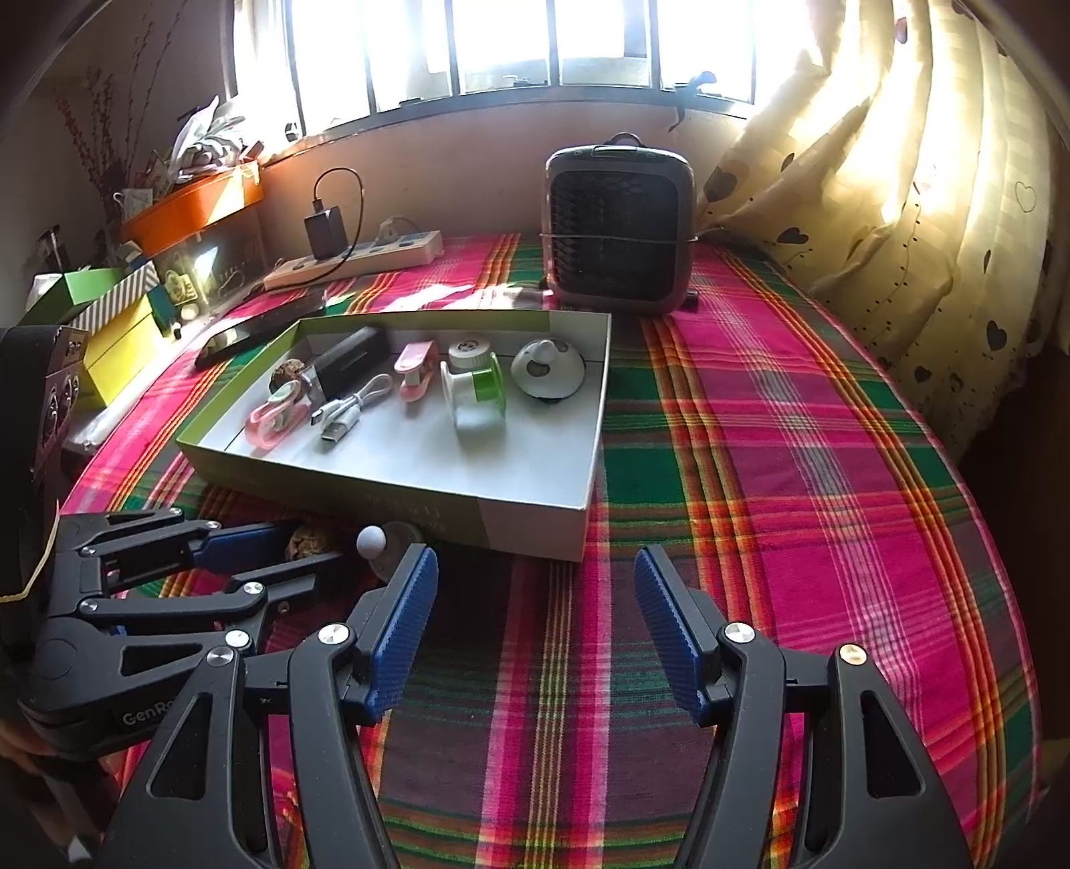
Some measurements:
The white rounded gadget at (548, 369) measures 3.9 centimetres across.
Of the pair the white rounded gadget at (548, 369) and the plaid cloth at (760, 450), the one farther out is the white rounded gadget.
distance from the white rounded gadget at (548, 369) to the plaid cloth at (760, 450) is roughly 12.3 centimetres
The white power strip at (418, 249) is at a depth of 42.3 centimetres.
